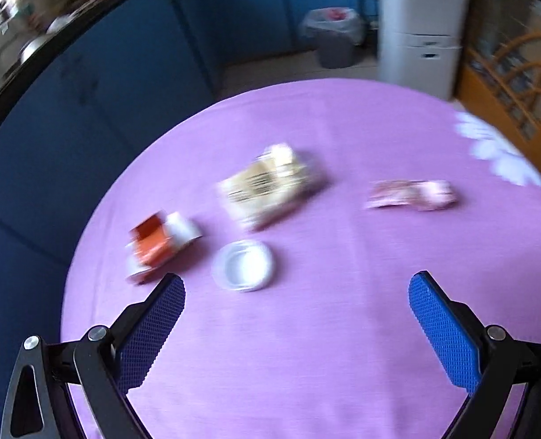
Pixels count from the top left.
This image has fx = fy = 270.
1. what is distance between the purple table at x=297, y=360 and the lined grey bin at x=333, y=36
138.8 centimeters.
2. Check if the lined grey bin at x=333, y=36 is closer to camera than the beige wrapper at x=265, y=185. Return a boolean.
False
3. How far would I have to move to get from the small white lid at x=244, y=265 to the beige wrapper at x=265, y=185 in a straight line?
7.1 centimeters.
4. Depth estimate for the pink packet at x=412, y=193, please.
19.0 centimeters.
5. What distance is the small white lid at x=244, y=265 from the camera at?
21.7 centimeters.
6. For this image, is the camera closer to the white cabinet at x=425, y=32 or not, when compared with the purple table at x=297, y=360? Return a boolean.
False
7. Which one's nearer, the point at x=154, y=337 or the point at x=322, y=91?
The point at x=154, y=337.
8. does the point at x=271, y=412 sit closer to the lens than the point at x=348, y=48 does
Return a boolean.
True
